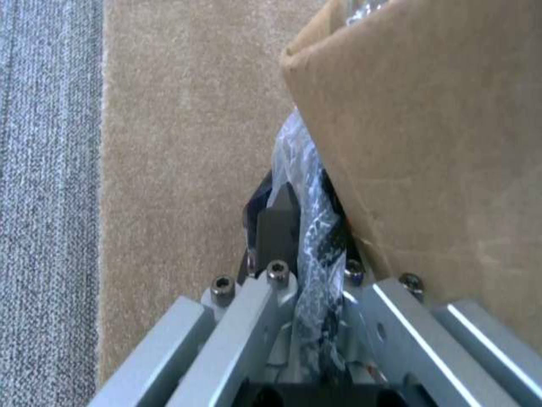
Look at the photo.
(1) Out of point column 282, row 179 and point column 184, row 193, which is closer in? Answer in JSON.
Solution: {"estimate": "point column 282, row 179"}
(2) How far does the camera sit from point column 183, row 191 (centimetres)? A rough figure will do. Answer in JSON.
Solution: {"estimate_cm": 37}
(3) Is point column 68, row 259 less than 57 cm from the camera? Answer in JSON.
Solution: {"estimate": true}
